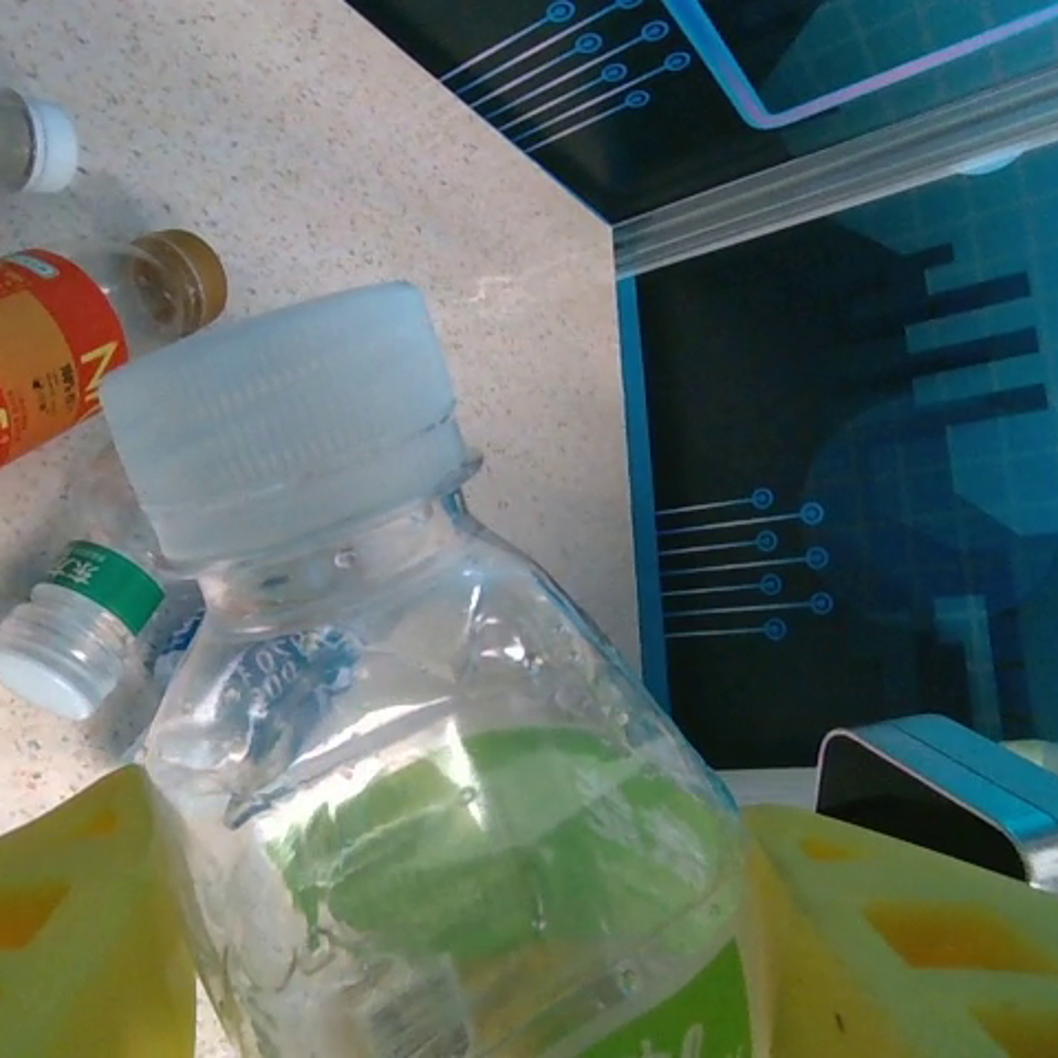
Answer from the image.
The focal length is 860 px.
**Question:** Suppose a radar at the camera lens pinged once. Would the echo off the white cap seen at (276, 428) arrive before the echo off the orange-label bottle seen at (7, 342)?
**Answer:** yes

**Question:** Which direction, left or right from the camera's perspective, does the orange-label bottle seen at (7, 342) travel if someone pushes it directly away from the white cap seen at (276, 428)?
**Answer:** left

**Question:** If you cut out the white cap seen at (276, 428) and the orange-label bottle seen at (7, 342) and pasted them in a row reversing their left-to-right order, which would be leftmost, the white cap seen at (276, 428) or the orange-label bottle seen at (7, 342)?
**Answer:** the white cap

